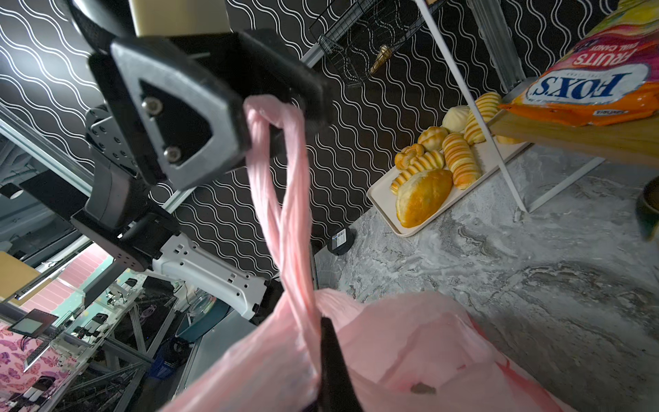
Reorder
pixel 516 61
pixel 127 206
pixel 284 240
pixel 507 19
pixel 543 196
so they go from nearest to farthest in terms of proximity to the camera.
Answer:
pixel 284 240, pixel 127 206, pixel 543 196, pixel 507 19, pixel 516 61

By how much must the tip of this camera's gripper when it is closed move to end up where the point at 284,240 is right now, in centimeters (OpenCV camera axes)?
(-1.4, -3.4, 0.6)

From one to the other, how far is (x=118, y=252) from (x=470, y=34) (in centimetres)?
90.1

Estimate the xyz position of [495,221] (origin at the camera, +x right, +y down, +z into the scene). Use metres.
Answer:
(0.301, 0.034, 0.389)

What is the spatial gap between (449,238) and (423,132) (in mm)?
339

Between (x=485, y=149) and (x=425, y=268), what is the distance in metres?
0.295

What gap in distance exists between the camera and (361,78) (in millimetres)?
603

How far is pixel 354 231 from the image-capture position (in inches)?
25.65

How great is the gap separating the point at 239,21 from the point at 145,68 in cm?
56.3

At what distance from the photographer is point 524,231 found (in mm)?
347

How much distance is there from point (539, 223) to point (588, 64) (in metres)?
0.206

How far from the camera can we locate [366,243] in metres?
0.581

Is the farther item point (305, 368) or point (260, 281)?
point (260, 281)

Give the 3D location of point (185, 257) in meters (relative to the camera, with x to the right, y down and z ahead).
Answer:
(-0.230, 0.094, 0.401)

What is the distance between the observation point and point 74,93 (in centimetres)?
53.2

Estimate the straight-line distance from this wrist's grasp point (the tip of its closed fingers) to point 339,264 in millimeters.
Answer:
517

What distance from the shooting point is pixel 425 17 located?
0.844 ft

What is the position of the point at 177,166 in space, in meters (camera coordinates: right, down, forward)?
(-0.067, -0.015, 0.110)

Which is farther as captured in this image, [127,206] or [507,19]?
[507,19]

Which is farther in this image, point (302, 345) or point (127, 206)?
point (127, 206)

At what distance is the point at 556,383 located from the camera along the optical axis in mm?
233

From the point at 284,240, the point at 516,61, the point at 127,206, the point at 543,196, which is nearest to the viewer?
the point at 284,240

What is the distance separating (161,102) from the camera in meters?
0.103

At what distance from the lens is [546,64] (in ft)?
1.807

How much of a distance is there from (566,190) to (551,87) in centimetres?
18.8

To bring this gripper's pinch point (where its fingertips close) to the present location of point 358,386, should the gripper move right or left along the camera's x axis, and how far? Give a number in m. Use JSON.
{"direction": "right", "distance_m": 0.023}

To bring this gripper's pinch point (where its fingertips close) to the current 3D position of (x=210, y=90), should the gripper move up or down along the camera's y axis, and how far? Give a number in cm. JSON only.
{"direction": "up", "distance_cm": 8.2}
